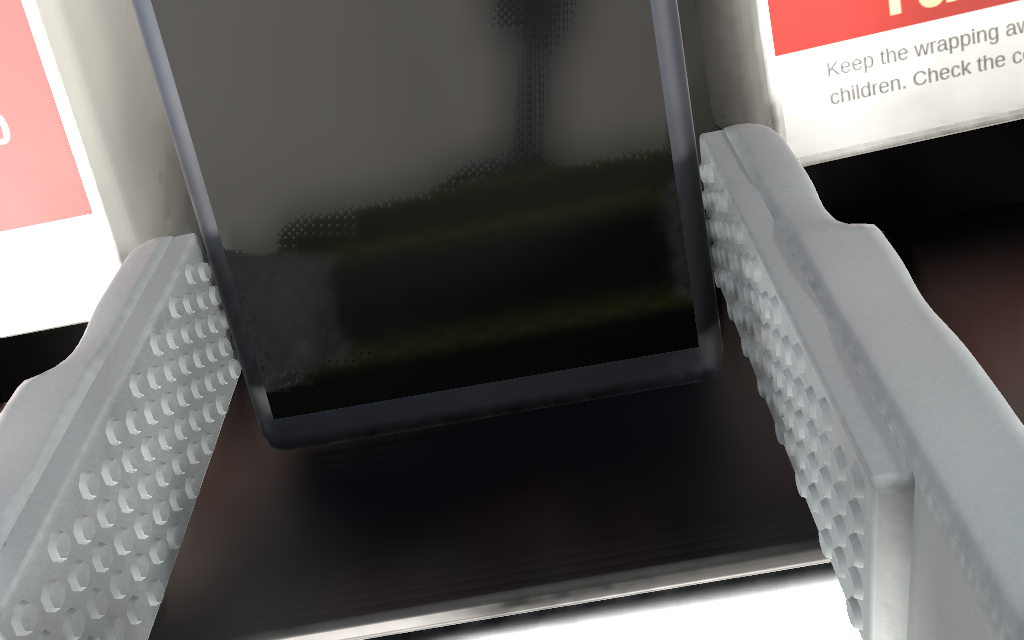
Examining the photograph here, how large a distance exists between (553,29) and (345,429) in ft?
0.215

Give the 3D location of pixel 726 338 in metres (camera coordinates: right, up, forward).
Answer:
(0.036, -0.003, 0.159)

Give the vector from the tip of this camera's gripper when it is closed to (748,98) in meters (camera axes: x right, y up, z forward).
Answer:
(0.046, 0.021, 0.005)

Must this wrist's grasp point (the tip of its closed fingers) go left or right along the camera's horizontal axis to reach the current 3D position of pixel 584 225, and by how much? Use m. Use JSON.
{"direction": "right", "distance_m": 0.018}

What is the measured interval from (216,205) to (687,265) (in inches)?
2.62

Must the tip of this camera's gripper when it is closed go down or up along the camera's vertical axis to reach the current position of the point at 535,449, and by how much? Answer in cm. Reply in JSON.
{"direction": "down", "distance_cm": 3.2}

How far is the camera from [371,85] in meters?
0.127

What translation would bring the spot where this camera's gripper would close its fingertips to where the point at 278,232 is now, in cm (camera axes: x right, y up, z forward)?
(-2.5, -0.1, -1.2)

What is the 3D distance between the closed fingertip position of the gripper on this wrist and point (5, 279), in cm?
7.1

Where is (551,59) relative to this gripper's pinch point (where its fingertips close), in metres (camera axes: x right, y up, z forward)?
(0.013, 0.021, -0.020)

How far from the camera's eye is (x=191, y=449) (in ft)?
0.400

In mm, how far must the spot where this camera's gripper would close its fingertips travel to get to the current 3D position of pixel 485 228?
13

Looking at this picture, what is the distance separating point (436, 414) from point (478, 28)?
56 millimetres

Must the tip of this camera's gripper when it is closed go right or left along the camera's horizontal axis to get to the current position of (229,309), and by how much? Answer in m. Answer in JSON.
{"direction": "left", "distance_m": 0.033}

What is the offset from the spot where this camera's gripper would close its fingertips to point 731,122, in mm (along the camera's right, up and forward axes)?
(47, 22, 25)

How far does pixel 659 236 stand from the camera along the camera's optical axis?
0.435 ft

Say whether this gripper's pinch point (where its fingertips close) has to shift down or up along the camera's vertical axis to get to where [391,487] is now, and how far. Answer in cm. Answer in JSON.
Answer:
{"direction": "down", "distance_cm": 3.7}

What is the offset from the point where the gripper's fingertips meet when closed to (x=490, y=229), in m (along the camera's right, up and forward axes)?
(0.005, -0.001, -0.013)

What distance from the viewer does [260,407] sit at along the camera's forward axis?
0.143 metres

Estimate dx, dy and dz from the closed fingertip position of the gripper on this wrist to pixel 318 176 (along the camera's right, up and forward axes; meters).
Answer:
(-0.019, 0.006, -0.014)
